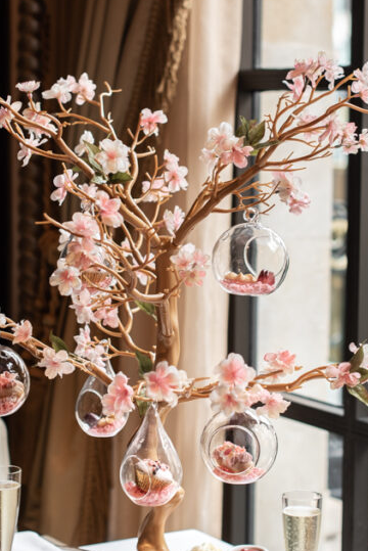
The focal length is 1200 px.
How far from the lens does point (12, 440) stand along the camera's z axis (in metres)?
3.24

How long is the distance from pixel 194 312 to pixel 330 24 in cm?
78

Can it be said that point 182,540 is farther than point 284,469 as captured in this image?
No

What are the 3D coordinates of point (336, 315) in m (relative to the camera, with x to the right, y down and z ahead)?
(0.38, 0.10, 2.96)

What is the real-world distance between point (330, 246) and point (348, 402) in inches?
22.0

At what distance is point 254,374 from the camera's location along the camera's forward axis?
140 centimetres

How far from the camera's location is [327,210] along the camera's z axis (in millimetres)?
2864

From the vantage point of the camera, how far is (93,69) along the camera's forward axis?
2775 mm

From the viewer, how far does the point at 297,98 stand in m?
1.49

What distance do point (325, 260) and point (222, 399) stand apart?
1.57m

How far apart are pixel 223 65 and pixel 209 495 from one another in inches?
36.7

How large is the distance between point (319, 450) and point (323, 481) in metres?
0.08

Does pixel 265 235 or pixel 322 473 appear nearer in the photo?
pixel 265 235

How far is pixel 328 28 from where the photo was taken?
2793 millimetres

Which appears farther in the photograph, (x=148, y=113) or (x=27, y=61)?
(x=27, y=61)

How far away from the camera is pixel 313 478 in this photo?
2.81 m

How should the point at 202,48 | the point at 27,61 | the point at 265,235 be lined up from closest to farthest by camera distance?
the point at 265,235 → the point at 202,48 → the point at 27,61

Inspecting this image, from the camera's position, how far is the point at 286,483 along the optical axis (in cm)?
285

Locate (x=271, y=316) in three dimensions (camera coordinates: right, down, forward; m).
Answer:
(0.21, 0.10, 2.85)

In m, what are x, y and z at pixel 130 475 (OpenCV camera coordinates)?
(-0.07, 0.26, 1.54)

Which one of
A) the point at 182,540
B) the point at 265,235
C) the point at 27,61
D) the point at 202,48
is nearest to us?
the point at 265,235

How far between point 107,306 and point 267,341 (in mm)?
1226

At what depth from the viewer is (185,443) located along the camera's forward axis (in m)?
2.56
